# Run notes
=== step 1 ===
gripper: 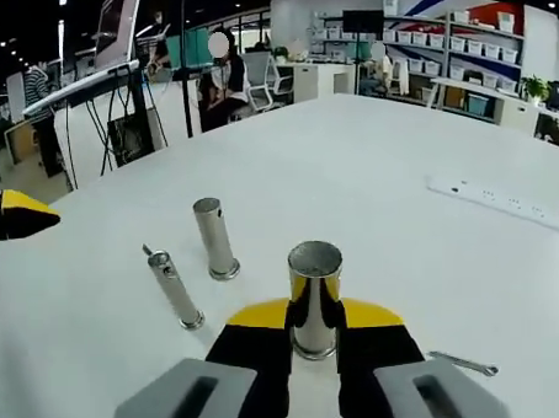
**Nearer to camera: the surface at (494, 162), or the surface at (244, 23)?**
The surface at (494, 162).

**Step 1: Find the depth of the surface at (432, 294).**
16.8 cm.

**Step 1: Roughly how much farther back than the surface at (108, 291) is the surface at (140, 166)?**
21.6 cm.

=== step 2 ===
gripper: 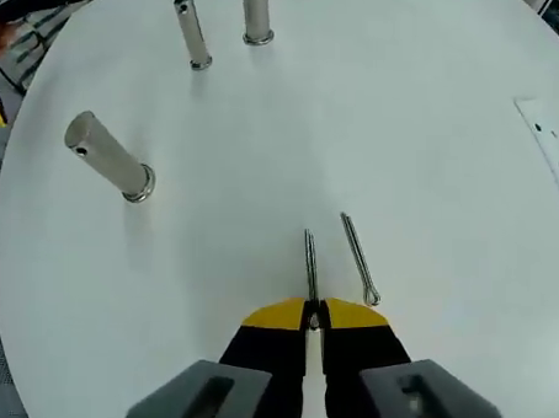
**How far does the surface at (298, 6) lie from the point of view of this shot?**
21.1 cm.

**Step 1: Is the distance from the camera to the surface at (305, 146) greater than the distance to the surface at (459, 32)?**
No.

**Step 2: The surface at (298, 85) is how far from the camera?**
17.4 cm.

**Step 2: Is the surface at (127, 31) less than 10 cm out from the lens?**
No.

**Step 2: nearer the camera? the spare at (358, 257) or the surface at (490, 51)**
The spare at (358, 257).

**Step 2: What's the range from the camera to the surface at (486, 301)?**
12.3 cm.

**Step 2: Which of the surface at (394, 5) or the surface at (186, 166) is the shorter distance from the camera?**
The surface at (186, 166).

